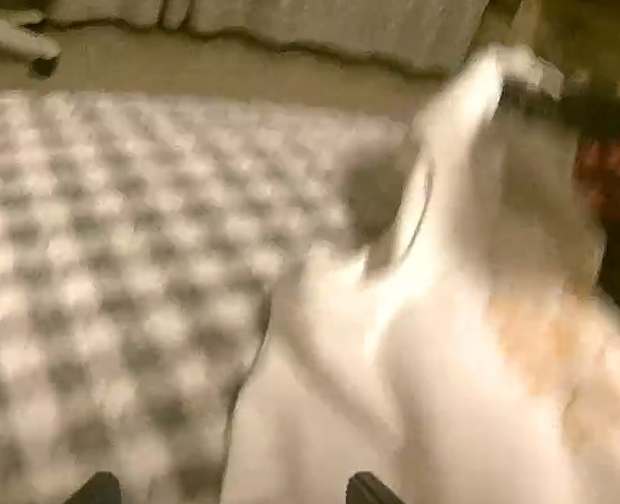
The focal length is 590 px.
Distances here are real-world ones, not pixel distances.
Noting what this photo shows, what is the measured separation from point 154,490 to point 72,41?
167.9 centimetres

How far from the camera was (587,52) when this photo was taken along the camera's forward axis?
6.669 feet

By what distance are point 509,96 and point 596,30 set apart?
6.827 ft

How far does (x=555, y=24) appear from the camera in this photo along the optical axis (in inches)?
82.22

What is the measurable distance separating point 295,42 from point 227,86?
1.537 feet

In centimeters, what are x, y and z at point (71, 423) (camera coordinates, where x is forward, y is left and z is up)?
(20.4, 9.1, -6.4)

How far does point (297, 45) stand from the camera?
80.38 inches

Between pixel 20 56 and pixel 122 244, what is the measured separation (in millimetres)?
1376

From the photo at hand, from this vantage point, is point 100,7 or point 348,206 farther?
point 100,7

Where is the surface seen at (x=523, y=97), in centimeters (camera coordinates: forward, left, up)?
(34.4, -13.4, 9.9)

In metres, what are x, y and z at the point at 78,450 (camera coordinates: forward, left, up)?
(0.197, 0.085, -0.072)

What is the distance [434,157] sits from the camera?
0.323 m

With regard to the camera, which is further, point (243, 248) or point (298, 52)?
point (298, 52)

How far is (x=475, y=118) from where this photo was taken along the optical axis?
33.9cm

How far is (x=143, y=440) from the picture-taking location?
8.25 inches

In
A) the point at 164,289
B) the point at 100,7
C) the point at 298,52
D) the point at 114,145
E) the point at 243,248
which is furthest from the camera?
the point at 298,52

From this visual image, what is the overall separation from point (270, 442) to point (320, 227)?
0.544ft

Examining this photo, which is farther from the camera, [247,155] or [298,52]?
[298,52]

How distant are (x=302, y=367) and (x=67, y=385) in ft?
0.335

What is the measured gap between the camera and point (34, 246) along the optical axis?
0.898 feet

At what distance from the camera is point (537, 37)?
210.7 centimetres

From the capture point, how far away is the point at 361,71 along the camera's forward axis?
2.070 metres

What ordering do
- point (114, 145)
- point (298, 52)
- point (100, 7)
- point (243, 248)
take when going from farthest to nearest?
point (298, 52), point (100, 7), point (114, 145), point (243, 248)
